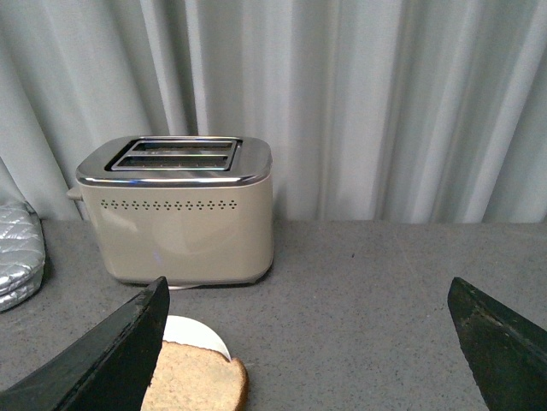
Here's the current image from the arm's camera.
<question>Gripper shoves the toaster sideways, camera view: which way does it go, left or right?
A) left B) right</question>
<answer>A</answer>
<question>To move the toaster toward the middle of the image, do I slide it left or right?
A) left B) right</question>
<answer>B</answer>
